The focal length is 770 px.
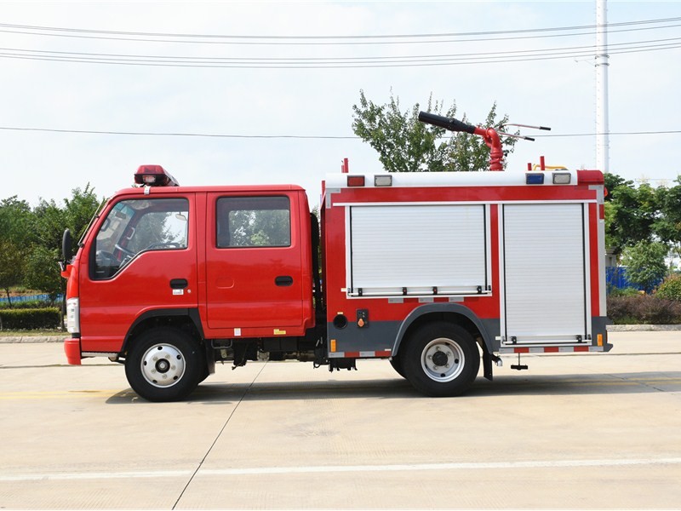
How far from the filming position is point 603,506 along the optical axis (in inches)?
206

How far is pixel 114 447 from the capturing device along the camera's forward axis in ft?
24.1

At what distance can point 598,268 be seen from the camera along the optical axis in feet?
32.8

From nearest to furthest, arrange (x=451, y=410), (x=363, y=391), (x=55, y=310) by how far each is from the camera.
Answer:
1. (x=451, y=410)
2. (x=363, y=391)
3. (x=55, y=310)

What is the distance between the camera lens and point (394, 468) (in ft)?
20.8

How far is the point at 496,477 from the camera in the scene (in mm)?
6000

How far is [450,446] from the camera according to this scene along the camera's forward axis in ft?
23.4

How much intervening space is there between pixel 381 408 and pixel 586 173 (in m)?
4.04

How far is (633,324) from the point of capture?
75.6 feet

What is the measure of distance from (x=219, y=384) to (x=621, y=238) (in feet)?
123

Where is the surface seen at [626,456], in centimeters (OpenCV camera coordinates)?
(248, 173, 666)

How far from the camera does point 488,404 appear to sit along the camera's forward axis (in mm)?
9453

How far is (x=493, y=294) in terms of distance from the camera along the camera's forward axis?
32.4 ft

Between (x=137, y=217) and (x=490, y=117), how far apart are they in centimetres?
1885

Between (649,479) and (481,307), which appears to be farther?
(481,307)

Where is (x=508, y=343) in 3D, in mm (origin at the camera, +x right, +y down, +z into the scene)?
(2156, 1130, 9875)

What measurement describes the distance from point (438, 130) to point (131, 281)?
56.0ft

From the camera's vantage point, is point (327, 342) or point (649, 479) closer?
point (649, 479)

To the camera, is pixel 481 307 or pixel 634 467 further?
pixel 481 307

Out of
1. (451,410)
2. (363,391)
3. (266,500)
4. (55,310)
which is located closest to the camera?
(266,500)

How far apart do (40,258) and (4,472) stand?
17.4 meters

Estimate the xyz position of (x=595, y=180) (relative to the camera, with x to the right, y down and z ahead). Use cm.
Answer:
(332, -98, 1002)

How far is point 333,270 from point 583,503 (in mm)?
5075
